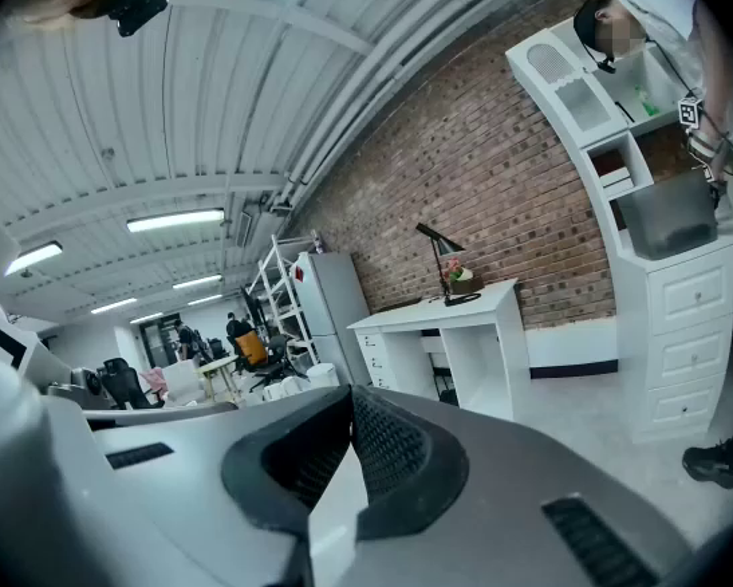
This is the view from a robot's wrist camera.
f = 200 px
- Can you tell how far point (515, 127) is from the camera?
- 86.9 cm
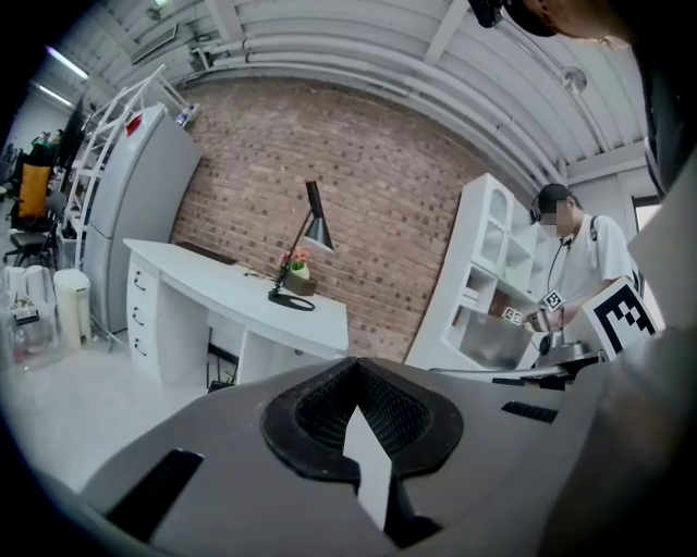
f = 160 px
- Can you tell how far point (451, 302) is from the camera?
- 87.3 cm
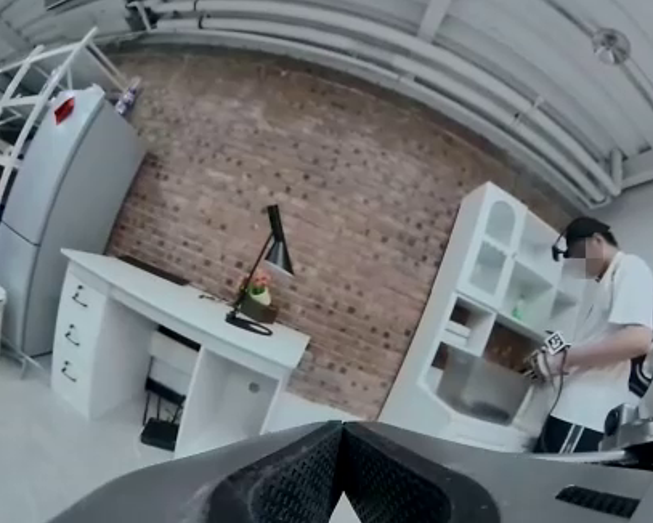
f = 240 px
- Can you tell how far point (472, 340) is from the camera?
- 111.2 cm
